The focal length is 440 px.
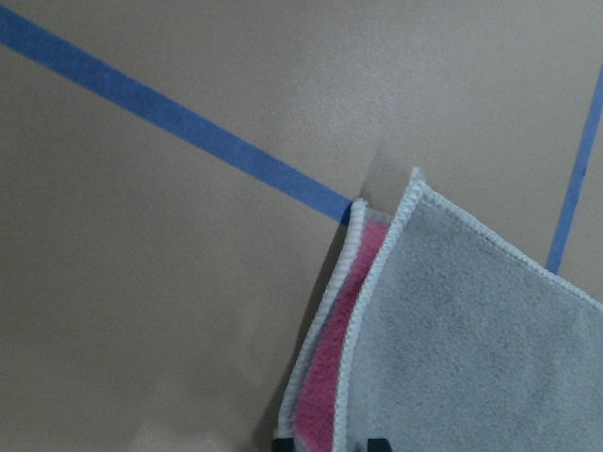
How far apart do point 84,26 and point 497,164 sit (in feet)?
0.595

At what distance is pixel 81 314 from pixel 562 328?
221 mm

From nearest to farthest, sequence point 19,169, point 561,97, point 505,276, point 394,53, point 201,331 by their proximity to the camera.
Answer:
point 19,169 < point 201,331 < point 394,53 < point 505,276 < point 561,97

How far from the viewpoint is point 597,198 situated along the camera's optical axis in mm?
243

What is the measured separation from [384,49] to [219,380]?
0.482 feet

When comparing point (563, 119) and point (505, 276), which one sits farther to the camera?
point (563, 119)

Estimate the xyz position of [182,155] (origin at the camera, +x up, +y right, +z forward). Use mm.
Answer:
(25, -41, 149)

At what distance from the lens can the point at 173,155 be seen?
0.148 m

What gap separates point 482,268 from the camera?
0.199m

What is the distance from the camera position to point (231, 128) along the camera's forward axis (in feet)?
0.512

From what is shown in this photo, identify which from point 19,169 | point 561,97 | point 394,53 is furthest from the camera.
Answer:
point 561,97

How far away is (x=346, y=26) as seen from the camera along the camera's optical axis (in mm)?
175

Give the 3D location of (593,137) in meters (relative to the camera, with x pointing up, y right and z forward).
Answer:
(0.050, 0.161, 0.241)

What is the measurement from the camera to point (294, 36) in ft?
0.544

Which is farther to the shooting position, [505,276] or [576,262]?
[576,262]

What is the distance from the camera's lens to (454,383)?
0.632 ft

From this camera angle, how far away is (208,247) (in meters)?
0.153

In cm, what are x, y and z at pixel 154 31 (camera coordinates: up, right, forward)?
(6.5, -4.9, 14.5)

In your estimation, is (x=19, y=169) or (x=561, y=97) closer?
(x=19, y=169)

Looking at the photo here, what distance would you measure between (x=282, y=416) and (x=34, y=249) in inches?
4.04

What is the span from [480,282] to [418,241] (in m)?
0.039

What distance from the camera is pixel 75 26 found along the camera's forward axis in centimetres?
13.5

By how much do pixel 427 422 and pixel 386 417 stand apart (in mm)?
22
